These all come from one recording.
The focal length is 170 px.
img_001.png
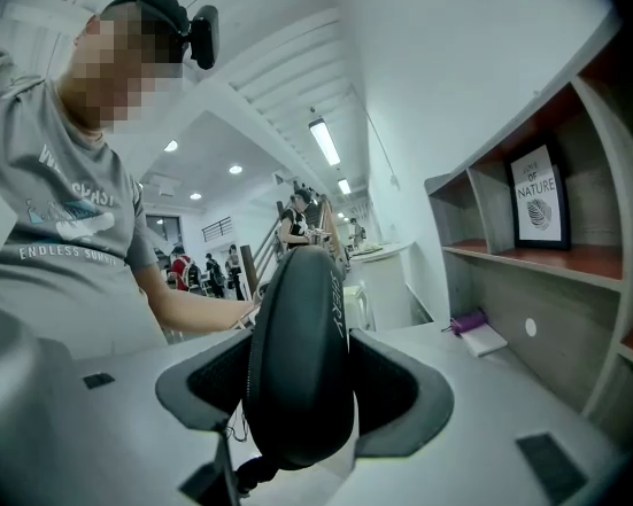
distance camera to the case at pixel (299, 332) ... 8 centimeters.
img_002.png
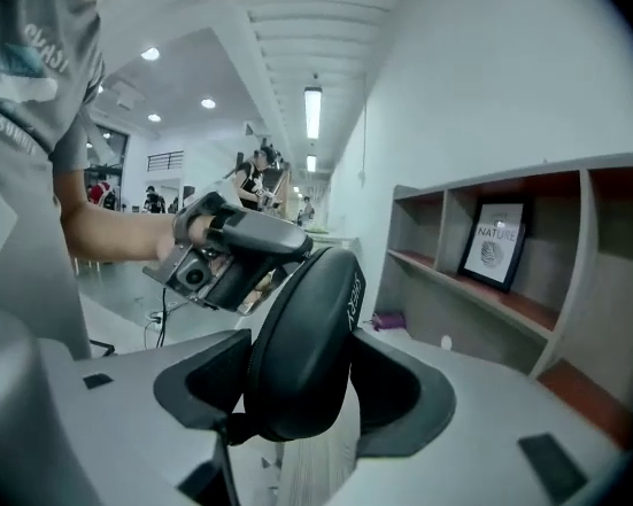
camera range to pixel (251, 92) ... 150 centimeters.
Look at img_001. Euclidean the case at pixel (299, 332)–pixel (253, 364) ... 3 centimeters.
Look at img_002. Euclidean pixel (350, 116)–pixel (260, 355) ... 309 centimeters.
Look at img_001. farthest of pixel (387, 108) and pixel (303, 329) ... Pixel (387, 108).
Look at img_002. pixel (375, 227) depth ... 125 centimeters.
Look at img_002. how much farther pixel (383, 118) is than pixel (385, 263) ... 34 centimeters.
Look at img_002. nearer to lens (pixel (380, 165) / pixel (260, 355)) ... Pixel (260, 355).
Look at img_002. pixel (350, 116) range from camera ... 223 centimeters.
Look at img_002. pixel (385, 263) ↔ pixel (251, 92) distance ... 233 centimeters.
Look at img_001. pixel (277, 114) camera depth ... 173 centimeters.
